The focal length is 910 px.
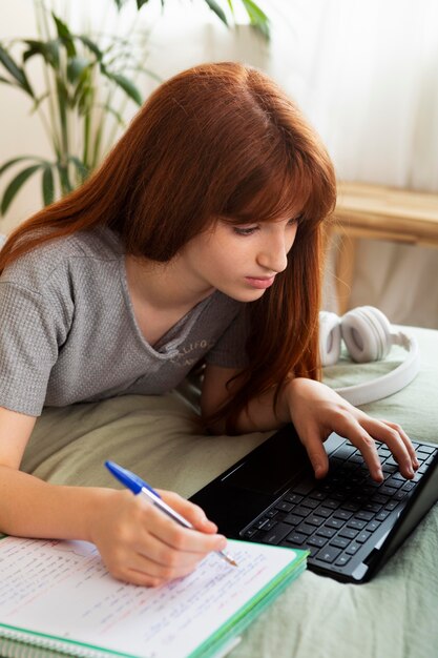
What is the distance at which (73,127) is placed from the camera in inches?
114

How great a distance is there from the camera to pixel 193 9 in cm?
260

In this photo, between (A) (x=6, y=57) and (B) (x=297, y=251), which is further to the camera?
(A) (x=6, y=57)

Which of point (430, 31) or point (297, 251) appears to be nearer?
point (297, 251)

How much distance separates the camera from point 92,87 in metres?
2.52

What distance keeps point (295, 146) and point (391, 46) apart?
5.19 ft

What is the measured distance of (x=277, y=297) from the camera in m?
1.13

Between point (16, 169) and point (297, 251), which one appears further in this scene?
point (16, 169)

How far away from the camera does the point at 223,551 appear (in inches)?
28.7

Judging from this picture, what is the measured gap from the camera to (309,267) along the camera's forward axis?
43.3 inches

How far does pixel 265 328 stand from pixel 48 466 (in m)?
0.34

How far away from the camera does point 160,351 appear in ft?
3.74

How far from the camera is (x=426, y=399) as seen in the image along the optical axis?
1.19 meters

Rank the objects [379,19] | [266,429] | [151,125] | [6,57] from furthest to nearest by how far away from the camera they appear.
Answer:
[379,19], [6,57], [266,429], [151,125]

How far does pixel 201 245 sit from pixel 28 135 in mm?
2089

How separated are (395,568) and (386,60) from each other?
1858 mm

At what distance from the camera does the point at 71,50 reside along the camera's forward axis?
7.20 feet

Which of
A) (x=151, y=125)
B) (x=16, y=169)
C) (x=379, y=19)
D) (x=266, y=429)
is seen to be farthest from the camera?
(x=16, y=169)

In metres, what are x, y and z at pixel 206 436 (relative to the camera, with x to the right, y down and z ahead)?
(-0.02, 0.13, 1.13)

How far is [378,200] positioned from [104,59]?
3.42 feet

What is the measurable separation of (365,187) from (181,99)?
1598 mm

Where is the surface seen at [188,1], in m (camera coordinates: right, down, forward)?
(-0.09, -0.93, 2.60)

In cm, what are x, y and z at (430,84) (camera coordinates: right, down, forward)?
(54, -63, 234)
